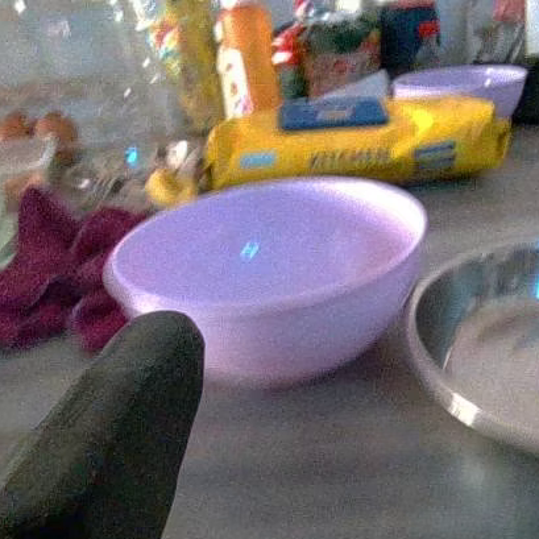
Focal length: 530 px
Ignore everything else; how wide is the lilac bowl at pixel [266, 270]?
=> Looks like 11.8 centimetres.
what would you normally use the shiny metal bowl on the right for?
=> It's normally used for holding or mixing food.
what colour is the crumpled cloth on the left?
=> The cloth is a dark maroon or burgundy.
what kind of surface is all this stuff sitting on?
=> It's sitting on a flat grey countertop or tabletop.
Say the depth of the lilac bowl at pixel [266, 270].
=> Estimated at 28.4 centimetres.
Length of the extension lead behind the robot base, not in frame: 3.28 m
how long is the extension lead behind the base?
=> The extension lead is 3.28 m long.
